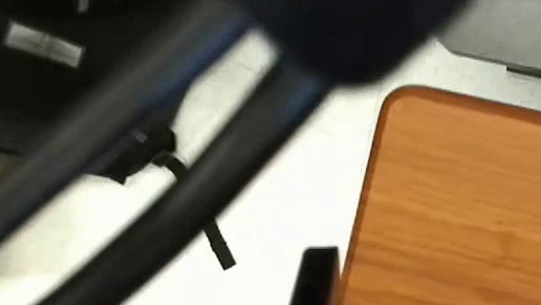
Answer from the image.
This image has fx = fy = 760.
Prompt: How far back from the lens is the point at 392,298? (in feet) Digits only.
Response: 1.3

Prompt: Is the point at 339,229 less than 2 feet away from where the picture was taken? Yes or no?
Response: No.

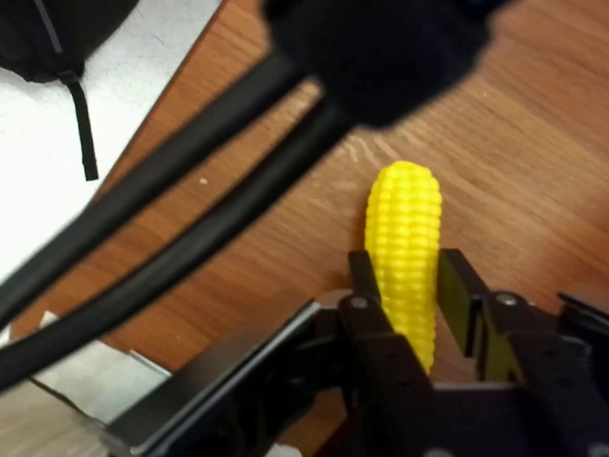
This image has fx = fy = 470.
Prompt: How far back from the lens is the point at 455,121? (in feet) Digits only.
Response: 0.6

Prompt: Is the point at 373,204 less than 1 foot away from where the picture was taken? Yes or no?
Response: Yes.

